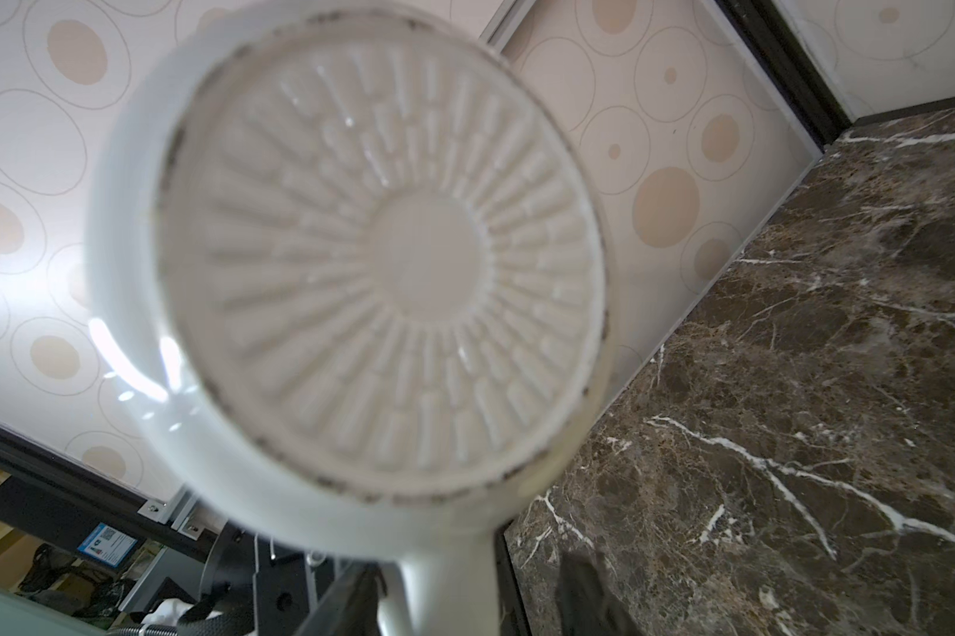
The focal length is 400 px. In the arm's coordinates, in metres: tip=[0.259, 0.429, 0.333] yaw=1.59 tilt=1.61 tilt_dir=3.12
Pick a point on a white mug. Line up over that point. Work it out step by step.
White mug: pixel (341, 255)
Going straight down, the gripper lands: below the picture
Error right in the picture ≈ 0.041 m
Error up in the picture ≈ -0.003 m
Picture right, in the arm's axes = (cos(yaw), sin(yaw)) = (cos(1.59), sin(1.59)) = (-0.019, 1.000)
Picture up, in the arm's axes = (-sin(yaw), cos(yaw)) = (-1.000, -0.019)
Move = error right × picture right + error up × picture up = 0.041 × (-0.019, 1.000) + (-0.003) × (-1.000, -0.019) = (0.002, 0.041) m
Target = tip + move = (0.259, 0.429) + (0.002, 0.041) = (0.261, 0.470) m
Distance to move = √(0.002² + 0.041²) = 0.041 m
Lined up to begin with (within 0.02 m)? 0.041 ≥ 0.02, so no
